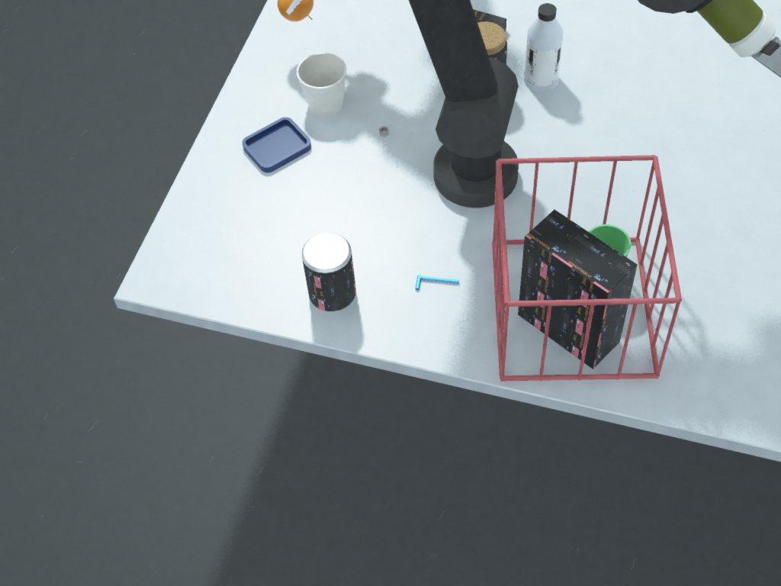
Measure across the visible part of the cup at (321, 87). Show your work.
Actual size ≈ 10.6 cm
Endpoints: (321, 53), (321, 115)
Size in the image = 115 − 53 = 62 px
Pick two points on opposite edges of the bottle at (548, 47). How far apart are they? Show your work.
Actual size ≈ 5.7 cm
Endpoints: (526, 46), (561, 49)
Size in the image = √((561 − 526)² + (49 − 46)²) = 35 px
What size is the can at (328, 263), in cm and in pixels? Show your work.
Actual size ≈ 12.5 cm
Endpoints: (323, 232), (336, 311)
Size in the image = √((336 − 323)² + (311 − 232)²) = 80 px
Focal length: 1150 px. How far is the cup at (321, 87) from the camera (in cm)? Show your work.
Depth = focal length × actual size / size in the image = 1150 × 10.6 / 62 = 196.6 cm
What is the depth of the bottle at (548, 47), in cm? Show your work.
Depth = focal length × actual size / size in the image = 1150 × 5.7 / 35 = 187.3 cm
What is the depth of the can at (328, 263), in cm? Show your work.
Depth = focal length × actual size / size in the image = 1150 × 12.5 / 80 = 179.7 cm
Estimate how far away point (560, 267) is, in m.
1.571
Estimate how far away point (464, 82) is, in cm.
168.2
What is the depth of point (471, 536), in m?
2.307
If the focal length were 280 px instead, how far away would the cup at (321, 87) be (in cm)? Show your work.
Depth = focal length × actual size / size in the image = 280 × 10.6 / 62 = 47.9 cm
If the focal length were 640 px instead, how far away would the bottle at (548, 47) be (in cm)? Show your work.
Depth = focal length × actual size / size in the image = 640 × 5.7 / 35 = 104.2 cm
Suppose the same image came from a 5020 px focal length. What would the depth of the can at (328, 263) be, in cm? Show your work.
Depth = focal length × actual size / size in the image = 5020 × 12.5 / 80 = 784.4 cm
